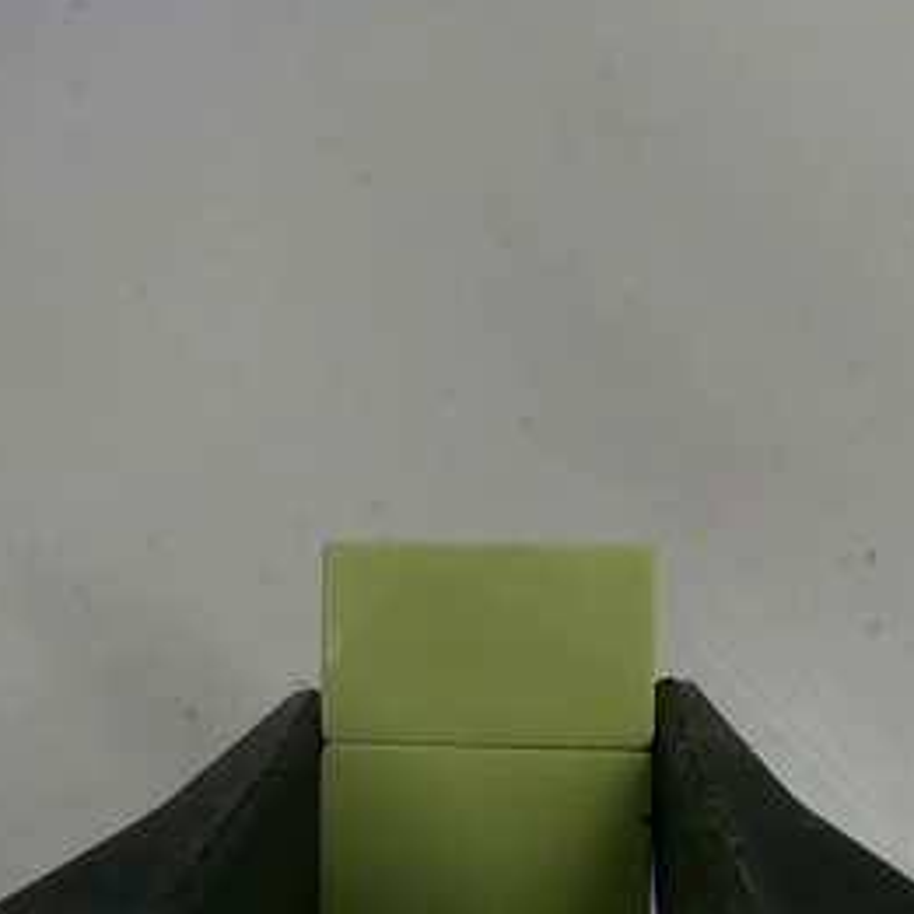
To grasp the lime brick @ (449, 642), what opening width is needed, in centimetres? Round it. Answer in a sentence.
For the lime brick @ (449, 642), the width is 2 cm.

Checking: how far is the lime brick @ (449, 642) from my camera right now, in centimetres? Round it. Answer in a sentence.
From where the picture was taken, the lime brick @ (449, 642) is about 13 cm away.

